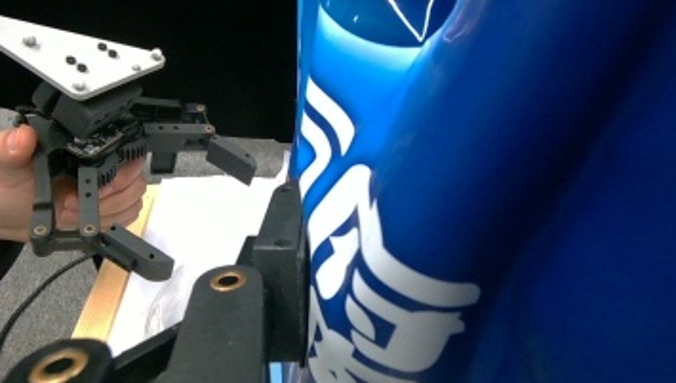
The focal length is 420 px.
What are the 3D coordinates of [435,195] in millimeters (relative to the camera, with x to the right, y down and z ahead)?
(13, 0, 57)

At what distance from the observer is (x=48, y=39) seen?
22.2cm

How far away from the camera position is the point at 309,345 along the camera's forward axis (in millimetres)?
82

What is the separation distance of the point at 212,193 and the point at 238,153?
128 millimetres

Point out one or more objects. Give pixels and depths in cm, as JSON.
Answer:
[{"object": "blue snack pouch", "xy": [524, 191], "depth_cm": 5.2}]

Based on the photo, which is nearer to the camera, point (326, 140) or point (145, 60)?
point (326, 140)

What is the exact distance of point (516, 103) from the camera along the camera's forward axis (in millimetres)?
48

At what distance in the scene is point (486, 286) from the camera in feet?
0.199

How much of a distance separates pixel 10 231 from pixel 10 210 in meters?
0.034

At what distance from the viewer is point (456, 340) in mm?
67

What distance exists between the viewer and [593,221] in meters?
0.049

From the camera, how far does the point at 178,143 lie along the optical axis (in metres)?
0.289

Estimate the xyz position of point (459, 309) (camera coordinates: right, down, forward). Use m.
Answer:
(0.019, 0.018, 0.063)

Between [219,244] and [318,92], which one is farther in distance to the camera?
[219,244]

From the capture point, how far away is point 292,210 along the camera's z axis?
0.088 metres

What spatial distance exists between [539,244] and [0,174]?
0.302m

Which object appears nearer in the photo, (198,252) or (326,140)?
(326,140)

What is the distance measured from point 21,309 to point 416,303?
1.219 metres
